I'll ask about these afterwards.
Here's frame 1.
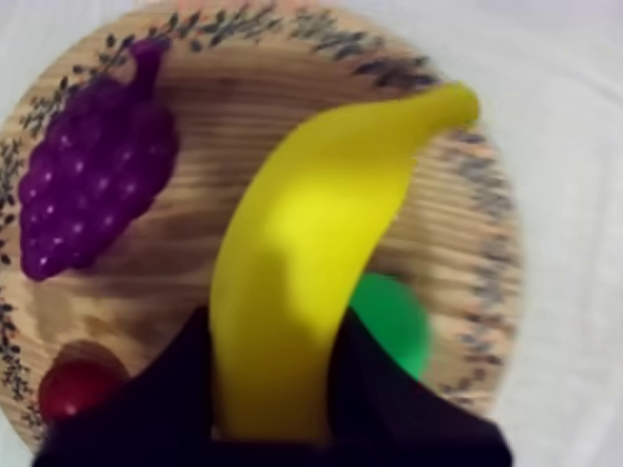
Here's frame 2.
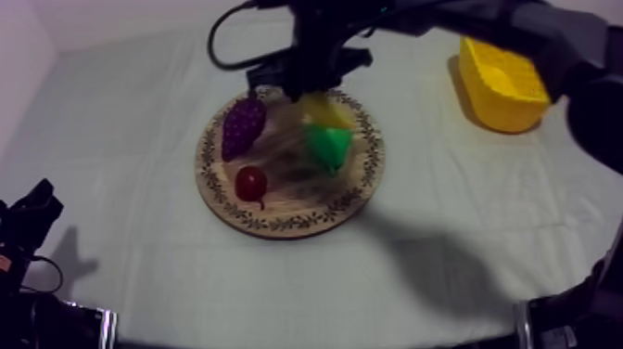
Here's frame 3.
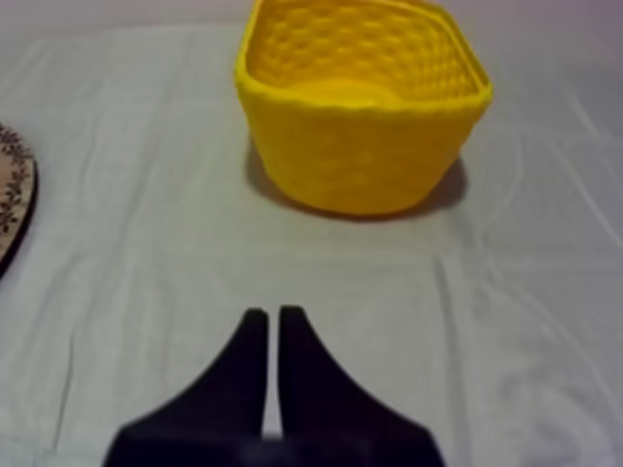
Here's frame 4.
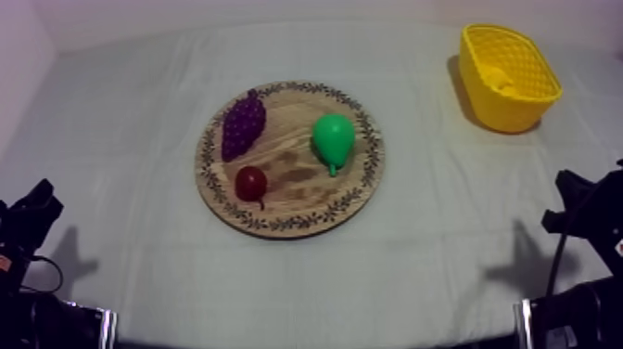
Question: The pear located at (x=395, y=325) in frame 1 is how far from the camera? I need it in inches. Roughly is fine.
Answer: The camera is separated from the pear located at (x=395, y=325) in frame 1 by 8 inches.

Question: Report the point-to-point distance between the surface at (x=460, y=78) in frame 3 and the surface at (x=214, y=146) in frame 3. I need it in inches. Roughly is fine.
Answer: The segment joining the surface at (x=460, y=78) in frame 3 and the surface at (x=214, y=146) in frame 3 has a length of 9 inches.

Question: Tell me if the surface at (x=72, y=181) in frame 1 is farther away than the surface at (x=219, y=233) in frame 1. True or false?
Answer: false

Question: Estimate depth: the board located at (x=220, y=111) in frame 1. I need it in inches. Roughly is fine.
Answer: From the lens, the board located at (x=220, y=111) in frame 1 is about 9 inches away.

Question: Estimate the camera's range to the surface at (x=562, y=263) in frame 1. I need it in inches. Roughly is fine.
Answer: Looking through the camera, the surface at (x=562, y=263) in frame 1 is about 10 inches away.

